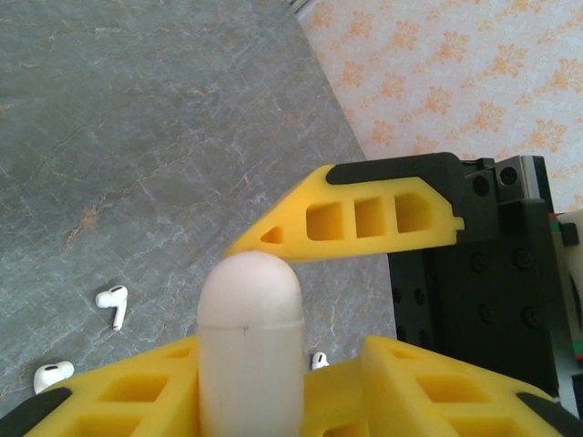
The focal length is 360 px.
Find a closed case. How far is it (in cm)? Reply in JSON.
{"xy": [250, 346], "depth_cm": 6.5}
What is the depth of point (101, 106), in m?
0.335
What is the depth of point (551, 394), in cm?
9.3
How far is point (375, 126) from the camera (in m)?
0.753
